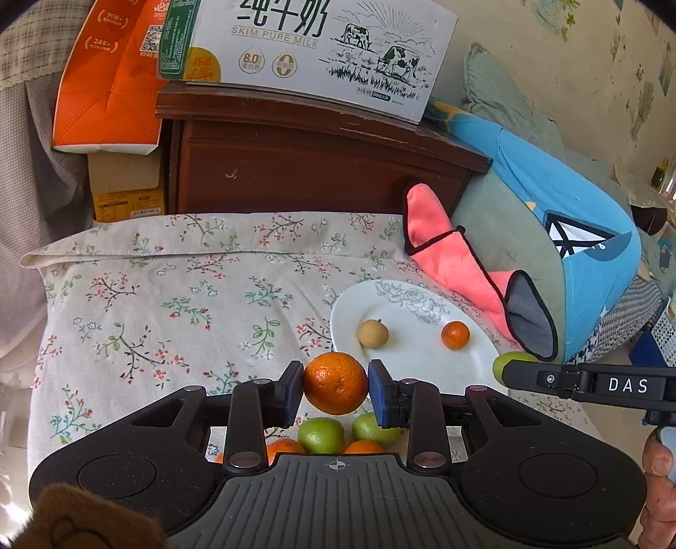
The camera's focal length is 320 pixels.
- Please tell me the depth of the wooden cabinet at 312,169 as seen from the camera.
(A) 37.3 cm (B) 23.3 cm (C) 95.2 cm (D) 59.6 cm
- A
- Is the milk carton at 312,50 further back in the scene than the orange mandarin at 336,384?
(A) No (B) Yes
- B
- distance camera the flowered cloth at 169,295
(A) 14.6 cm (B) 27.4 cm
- B
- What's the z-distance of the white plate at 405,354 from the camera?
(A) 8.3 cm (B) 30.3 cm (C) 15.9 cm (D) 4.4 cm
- B
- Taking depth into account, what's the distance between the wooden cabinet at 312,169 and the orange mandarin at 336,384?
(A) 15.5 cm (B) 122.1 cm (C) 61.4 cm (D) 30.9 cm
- D
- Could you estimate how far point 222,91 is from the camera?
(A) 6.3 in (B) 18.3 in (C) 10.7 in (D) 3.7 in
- C
